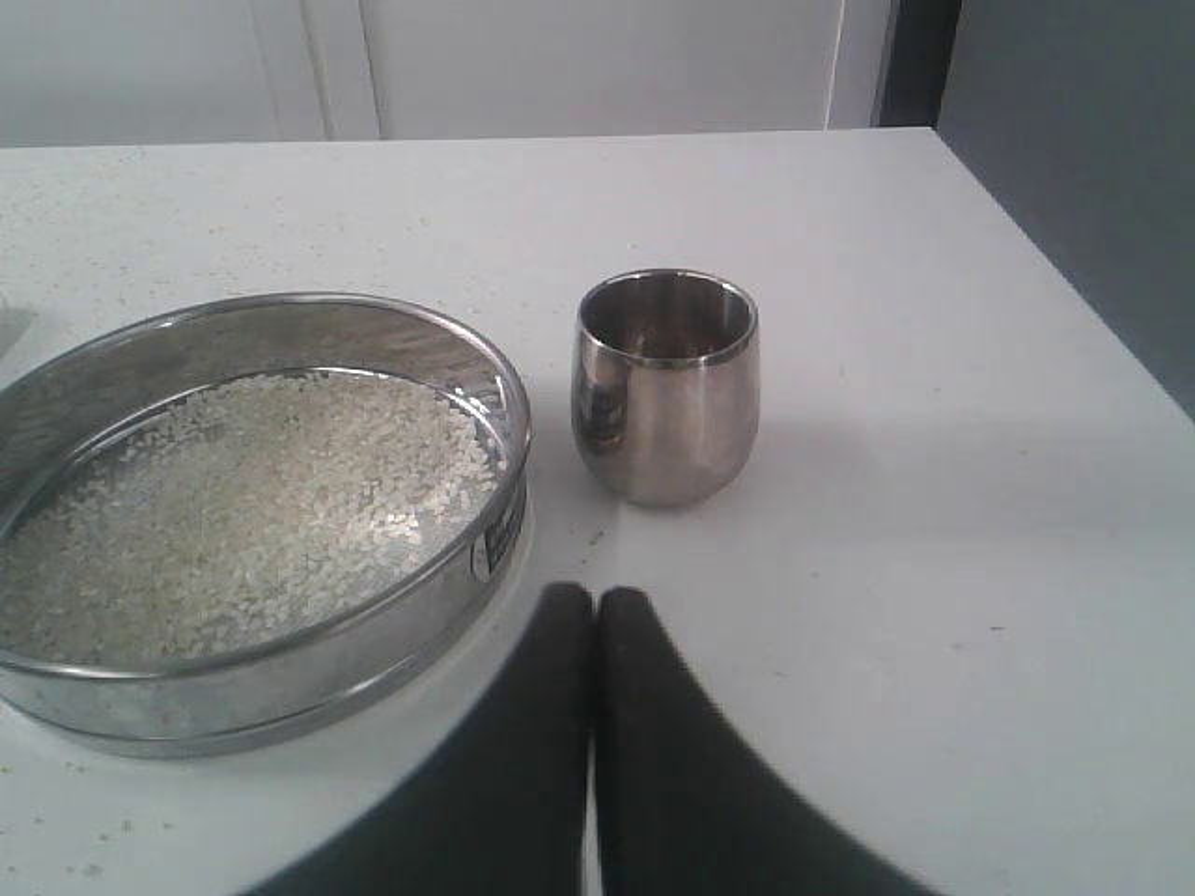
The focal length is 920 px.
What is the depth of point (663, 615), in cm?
32.2
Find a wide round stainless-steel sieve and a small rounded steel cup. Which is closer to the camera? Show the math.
Wide round stainless-steel sieve: pixel (372, 654), depth: about 27.9 cm
Small rounded steel cup: pixel (665, 387), depth: about 32.2 cm
Depths: 27.9 < 32.2
Closer to the camera: wide round stainless-steel sieve
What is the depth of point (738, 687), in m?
0.297
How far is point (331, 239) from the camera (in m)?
0.578
